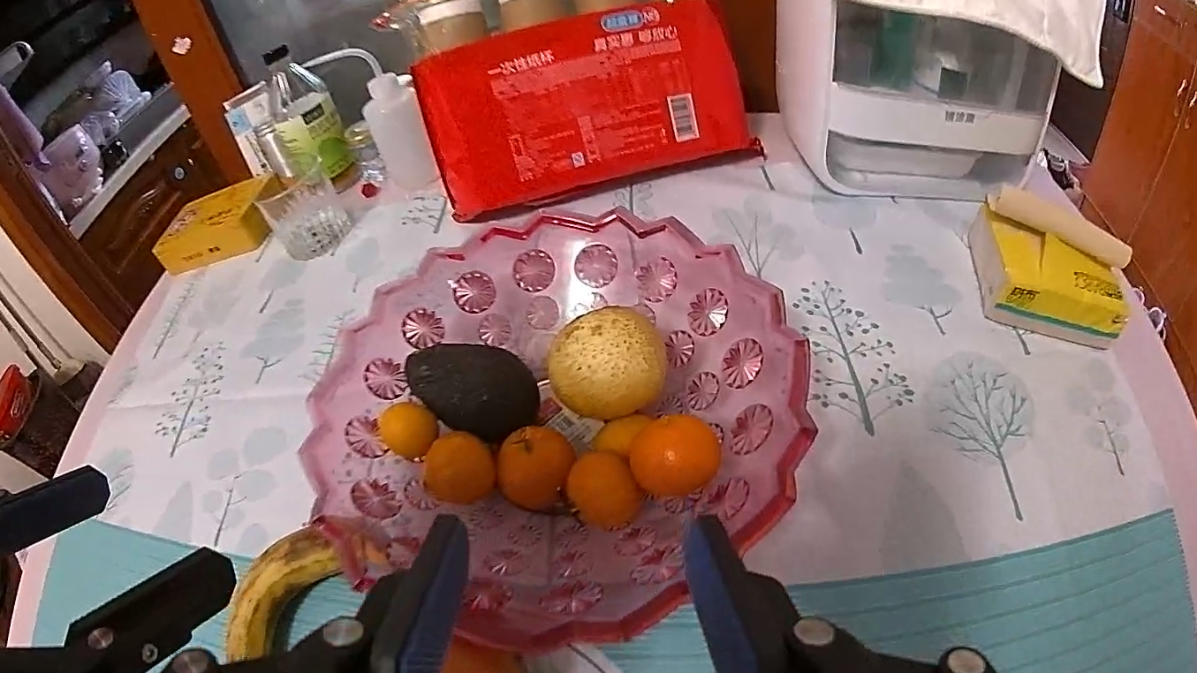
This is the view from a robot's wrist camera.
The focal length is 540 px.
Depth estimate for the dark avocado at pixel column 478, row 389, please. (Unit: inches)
The camera is 11.5 in from the dark avocado at pixel column 478, row 389.
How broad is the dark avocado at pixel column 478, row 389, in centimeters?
Best guess: 5.0 cm.
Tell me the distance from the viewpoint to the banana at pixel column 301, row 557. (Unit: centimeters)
It's 27.7 cm away.
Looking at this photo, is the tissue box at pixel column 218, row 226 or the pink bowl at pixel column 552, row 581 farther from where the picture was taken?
The tissue box is further away.
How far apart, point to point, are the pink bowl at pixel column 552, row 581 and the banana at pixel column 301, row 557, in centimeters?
About 15.5 cm, straight-line.
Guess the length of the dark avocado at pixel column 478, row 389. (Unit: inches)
3.2 in, roughly.
